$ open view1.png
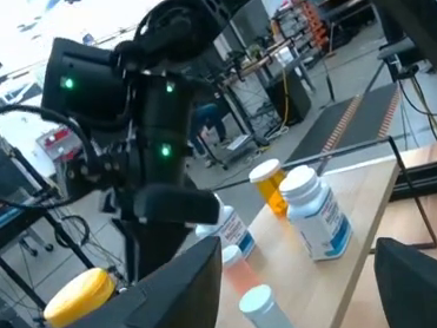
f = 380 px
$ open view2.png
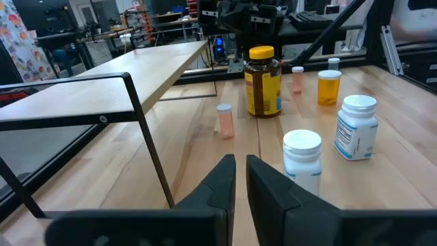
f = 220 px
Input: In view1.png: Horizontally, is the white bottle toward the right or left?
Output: Right.
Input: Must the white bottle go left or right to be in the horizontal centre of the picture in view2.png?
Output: Left.
